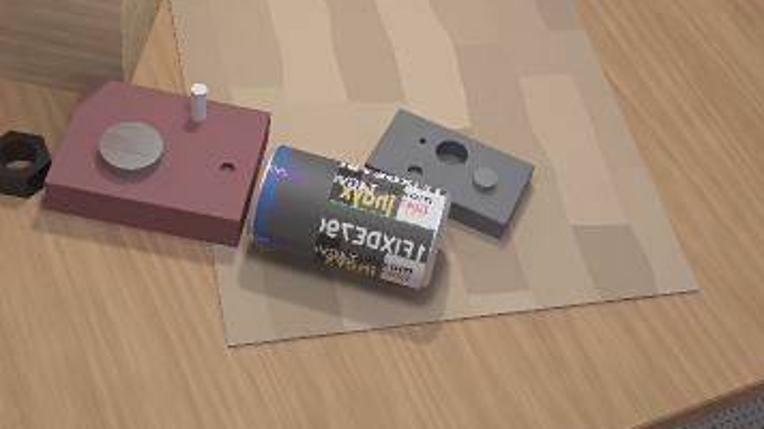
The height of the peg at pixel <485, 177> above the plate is 0.007 m.
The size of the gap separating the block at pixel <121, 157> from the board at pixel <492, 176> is 0.070 m.
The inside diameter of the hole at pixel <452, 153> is 0.023 m.
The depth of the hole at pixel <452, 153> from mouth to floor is 0.015 m.
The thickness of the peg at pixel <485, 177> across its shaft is 0.017 m.
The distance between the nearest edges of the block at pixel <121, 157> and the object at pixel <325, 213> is 0.005 m.
